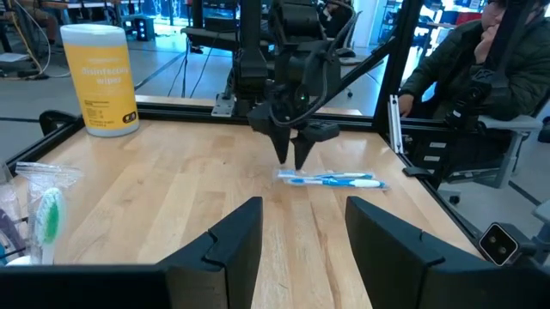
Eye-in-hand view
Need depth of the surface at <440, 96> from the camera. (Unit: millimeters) 1304 mm
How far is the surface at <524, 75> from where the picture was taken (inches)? 41.0 in
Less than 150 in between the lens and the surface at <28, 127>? Yes
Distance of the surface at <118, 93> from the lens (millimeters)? 566 mm
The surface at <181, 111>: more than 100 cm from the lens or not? No
